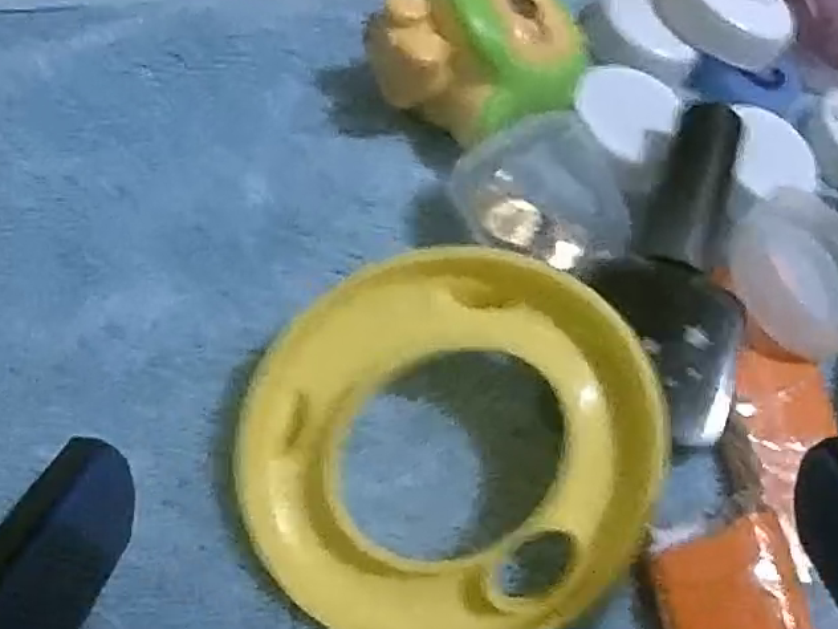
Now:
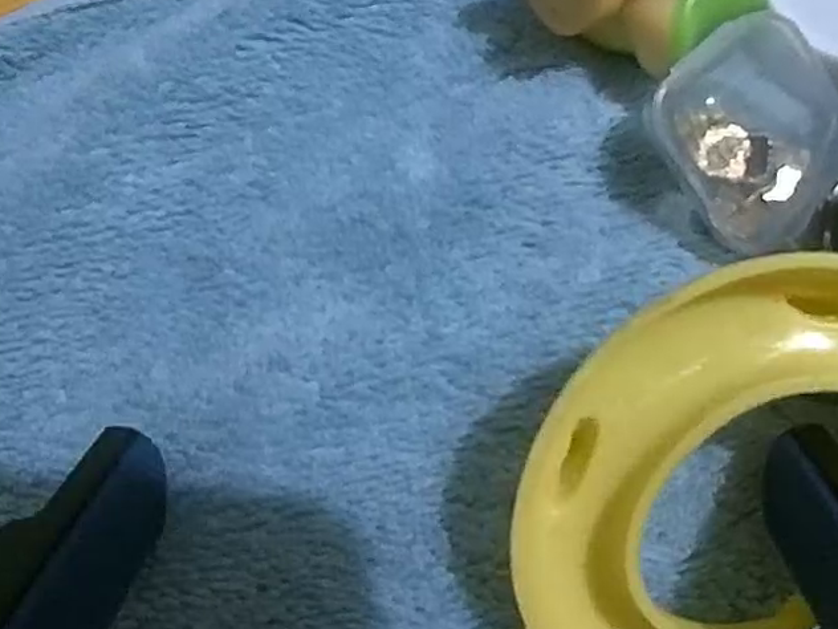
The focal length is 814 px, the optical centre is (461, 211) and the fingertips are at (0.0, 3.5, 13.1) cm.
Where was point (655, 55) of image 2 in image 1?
[466, 134]
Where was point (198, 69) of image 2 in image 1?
[87, 84]
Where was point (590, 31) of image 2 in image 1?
[418, 107]
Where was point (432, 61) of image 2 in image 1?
[282, 111]
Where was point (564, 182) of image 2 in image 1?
[370, 224]
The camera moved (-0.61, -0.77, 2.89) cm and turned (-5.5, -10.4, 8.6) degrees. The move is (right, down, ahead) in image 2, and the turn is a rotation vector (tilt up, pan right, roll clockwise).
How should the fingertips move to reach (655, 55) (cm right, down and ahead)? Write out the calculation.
Match in image 1: (466, 134)
Lens distortion: too large to triangulate
Depth ≈ 13.6 cm
Right of the camera = (x - centre x) · depth / focal length = (655 - 461) · 13.6 / 814 = 3.2 cm
Down from the camera = (y - centre y) · depth / focal length = (55 - 211) · 13.6 / 814 = -2.6 cm
Offset = (right, down, depth) - fingertips = (3.2, -2.6, 13.6) - (0.0, 3.5, 13.1) = (3.2, -6.1, 0.5) cm
Between the fingers? no
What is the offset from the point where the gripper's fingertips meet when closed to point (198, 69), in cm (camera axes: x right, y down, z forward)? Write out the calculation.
Match in image 1: (87, 84)
Lens distortion: too large to triangulate
Depth ≈ 14.9 cm
Right of the camera ≈ -5.1 cm
Down from the camera ≈ -2.7 cm
Offset = (right, down, depth) - fingertips = (-5.1, -2.7, 14.9) - (0.0, 3.5, 13.1) = (-5.1, -6.2, 1.8) cm
Between the fingers? no
